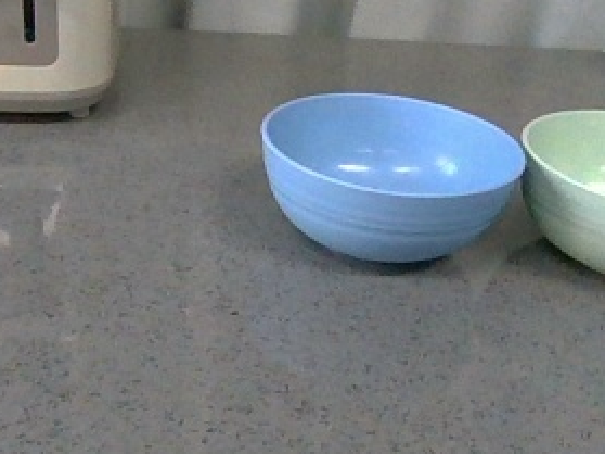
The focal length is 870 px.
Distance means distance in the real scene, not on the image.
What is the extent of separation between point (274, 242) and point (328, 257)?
30 millimetres

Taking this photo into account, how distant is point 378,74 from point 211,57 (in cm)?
14.2

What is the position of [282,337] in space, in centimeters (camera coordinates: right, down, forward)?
(-0.9, 4.9, 38.7)

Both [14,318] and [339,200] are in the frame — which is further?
[339,200]

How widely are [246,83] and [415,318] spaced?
340 mm

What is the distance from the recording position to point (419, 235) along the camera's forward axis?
41.7 centimetres

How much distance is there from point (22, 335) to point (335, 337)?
139 mm

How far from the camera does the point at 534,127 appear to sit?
49.9 cm

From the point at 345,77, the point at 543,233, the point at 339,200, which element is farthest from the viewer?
the point at 345,77

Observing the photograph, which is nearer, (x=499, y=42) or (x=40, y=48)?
(x=40, y=48)

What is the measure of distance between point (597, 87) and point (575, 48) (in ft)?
0.374

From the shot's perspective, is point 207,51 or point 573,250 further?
point 207,51

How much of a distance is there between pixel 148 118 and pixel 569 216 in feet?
0.970

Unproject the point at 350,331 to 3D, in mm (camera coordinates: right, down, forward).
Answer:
(21, 47, 398)

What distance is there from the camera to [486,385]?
0.376m

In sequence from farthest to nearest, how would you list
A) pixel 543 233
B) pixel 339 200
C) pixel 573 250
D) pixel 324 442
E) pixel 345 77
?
pixel 345 77 → pixel 543 233 → pixel 573 250 → pixel 339 200 → pixel 324 442

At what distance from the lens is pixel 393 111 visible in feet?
1.688

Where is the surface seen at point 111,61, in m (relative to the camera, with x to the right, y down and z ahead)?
(-0.132, -0.113, 0.595)

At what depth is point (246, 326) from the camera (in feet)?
1.280

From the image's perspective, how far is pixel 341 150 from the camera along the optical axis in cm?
51.2

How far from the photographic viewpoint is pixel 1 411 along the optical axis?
0.316 metres

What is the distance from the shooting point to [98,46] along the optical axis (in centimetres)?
57.2

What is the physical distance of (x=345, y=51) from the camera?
808mm
